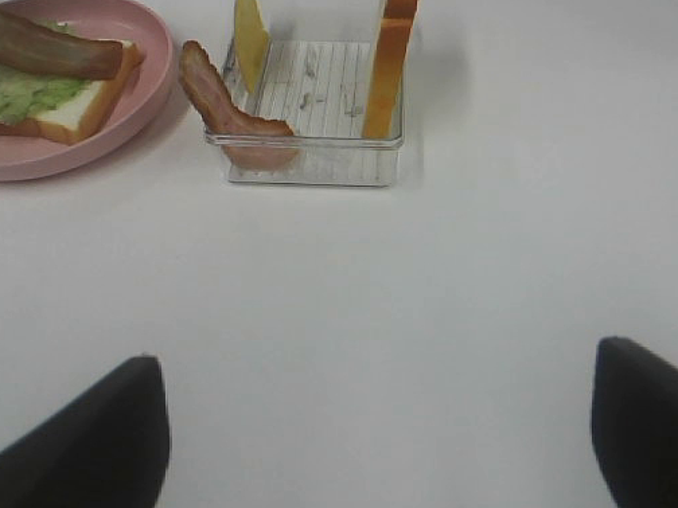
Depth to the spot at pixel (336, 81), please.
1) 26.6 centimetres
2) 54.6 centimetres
2)
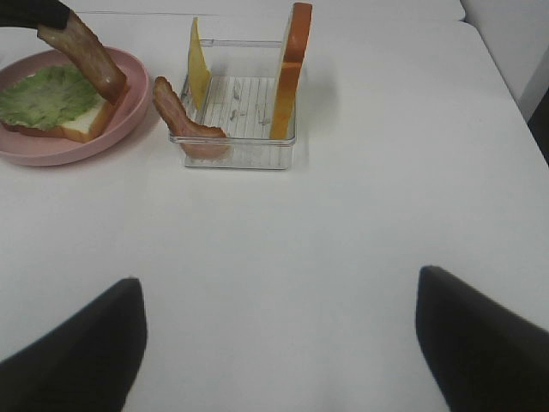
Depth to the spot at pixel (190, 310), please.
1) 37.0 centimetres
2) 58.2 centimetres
1)
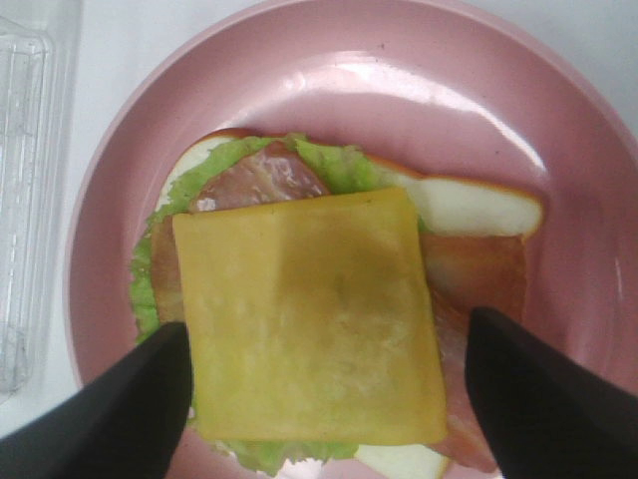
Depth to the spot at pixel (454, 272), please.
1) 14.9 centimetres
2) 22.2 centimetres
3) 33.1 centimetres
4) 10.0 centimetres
1)
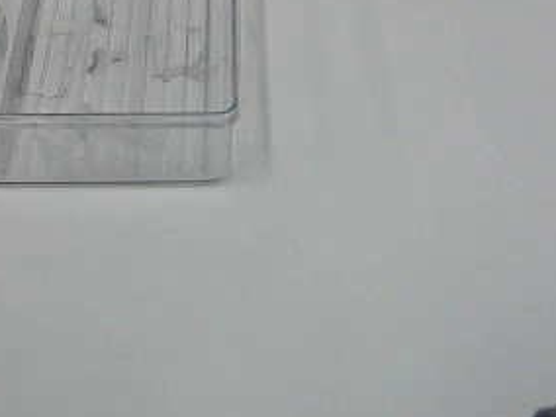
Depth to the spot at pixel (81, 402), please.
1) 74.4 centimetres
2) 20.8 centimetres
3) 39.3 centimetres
3)
